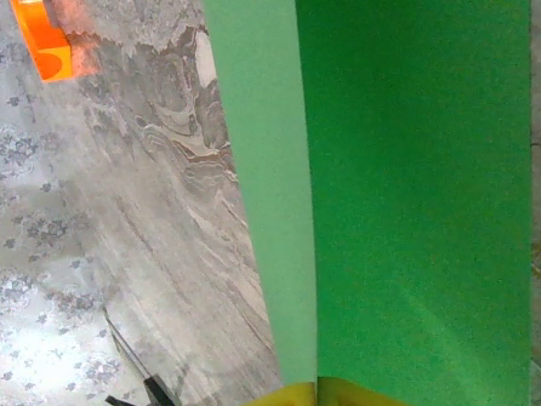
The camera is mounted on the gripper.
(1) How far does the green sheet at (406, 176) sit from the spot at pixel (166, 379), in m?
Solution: Estimated: 0.430 m.
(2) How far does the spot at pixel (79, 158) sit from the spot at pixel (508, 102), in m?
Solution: Estimated: 0.417 m.
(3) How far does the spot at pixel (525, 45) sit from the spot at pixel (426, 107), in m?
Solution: Estimated: 0.018 m.
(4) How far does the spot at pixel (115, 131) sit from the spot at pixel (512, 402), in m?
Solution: Estimated: 0.260 m.
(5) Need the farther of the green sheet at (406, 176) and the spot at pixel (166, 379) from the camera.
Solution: Looks like the spot at pixel (166, 379).
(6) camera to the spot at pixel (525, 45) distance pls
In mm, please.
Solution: It's 67 mm away.
